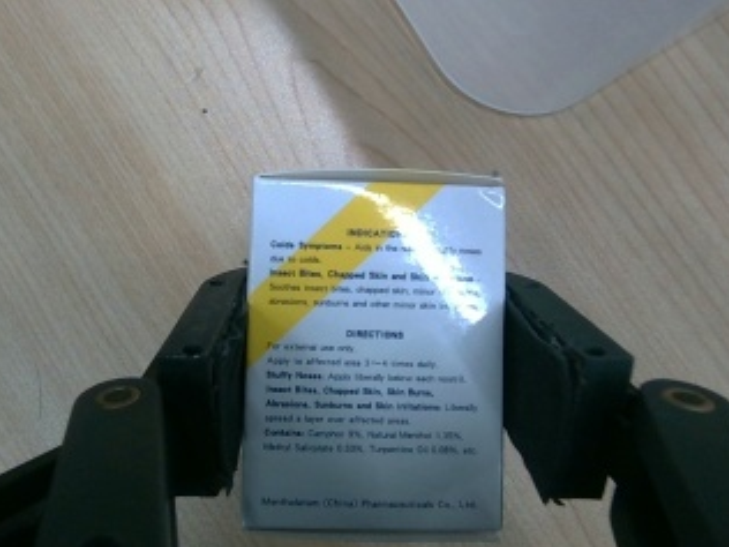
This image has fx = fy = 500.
Can the camera see the small medicine box right now? Answer in JSON. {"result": true}
